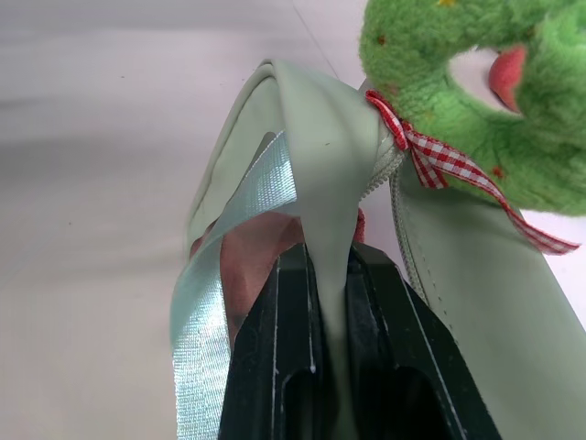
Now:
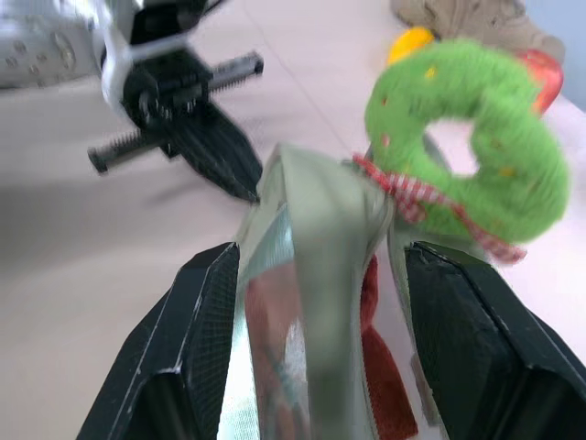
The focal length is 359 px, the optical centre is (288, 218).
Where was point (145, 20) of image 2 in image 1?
out of view
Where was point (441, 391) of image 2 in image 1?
on the gripper
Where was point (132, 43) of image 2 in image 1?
out of view
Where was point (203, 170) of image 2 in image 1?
moved
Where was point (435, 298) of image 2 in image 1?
on the gripper
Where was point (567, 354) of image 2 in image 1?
on the gripper
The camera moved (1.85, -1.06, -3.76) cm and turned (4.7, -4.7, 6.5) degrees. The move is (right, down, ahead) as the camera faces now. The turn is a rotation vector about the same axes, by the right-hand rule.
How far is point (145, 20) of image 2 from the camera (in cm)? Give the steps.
Match in image 1: out of view, so can't triangulate
Depth: about 18.5 cm
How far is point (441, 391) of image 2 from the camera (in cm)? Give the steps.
Match in image 1: it moves with the camera, so can't triangulate
Depth: about 7.5 cm
